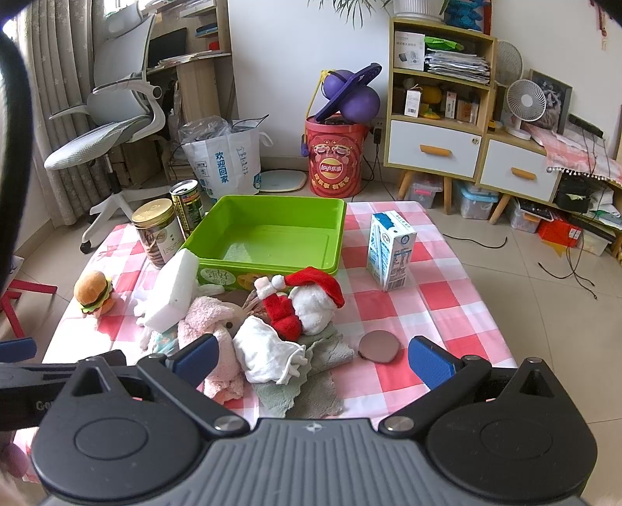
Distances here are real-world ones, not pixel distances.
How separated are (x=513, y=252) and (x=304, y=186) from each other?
3.335 feet

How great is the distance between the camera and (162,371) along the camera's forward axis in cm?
7.6

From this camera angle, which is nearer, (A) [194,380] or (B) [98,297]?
(A) [194,380]

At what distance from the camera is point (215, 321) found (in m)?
0.32

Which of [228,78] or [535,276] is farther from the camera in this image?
[228,78]

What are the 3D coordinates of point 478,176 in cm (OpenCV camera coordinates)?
(66.4, -37.8, 98.9)

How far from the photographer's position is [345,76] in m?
0.95

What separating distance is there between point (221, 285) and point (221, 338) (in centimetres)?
15.7

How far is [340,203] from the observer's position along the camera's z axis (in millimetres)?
528

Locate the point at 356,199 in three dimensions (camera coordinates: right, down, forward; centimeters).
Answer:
(19.1, -31.5, 125.7)

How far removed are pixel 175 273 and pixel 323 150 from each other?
0.99 m

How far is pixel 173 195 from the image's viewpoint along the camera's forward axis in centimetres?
45.3

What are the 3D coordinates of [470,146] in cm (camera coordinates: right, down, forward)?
(60.2, -47.3, 92.4)

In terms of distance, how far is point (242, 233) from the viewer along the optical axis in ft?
1.86

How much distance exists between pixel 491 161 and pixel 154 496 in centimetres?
124.3

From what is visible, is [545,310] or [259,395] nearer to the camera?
[259,395]

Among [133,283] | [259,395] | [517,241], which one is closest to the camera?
[259,395]

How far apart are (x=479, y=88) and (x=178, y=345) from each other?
1.26 meters

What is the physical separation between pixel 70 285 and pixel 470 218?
1793 mm

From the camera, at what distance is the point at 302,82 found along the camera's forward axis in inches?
46.46

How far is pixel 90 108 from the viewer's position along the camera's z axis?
98.9 centimetres

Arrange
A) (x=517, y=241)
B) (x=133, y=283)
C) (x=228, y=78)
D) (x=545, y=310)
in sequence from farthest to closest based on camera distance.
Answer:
(x=228, y=78)
(x=517, y=241)
(x=545, y=310)
(x=133, y=283)

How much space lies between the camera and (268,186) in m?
1.38
